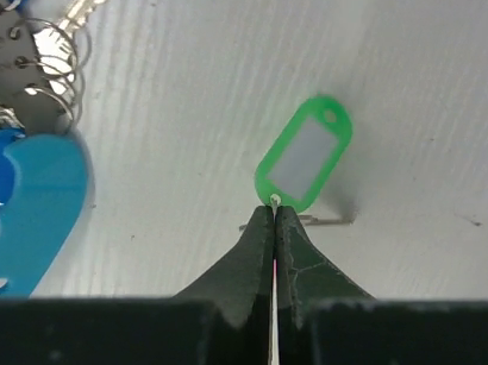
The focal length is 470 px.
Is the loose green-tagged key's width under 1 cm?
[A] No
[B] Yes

A

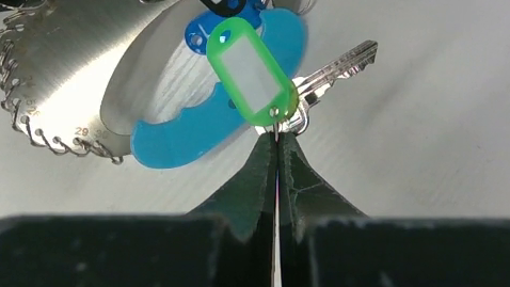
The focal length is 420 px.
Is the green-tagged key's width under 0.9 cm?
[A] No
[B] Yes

A

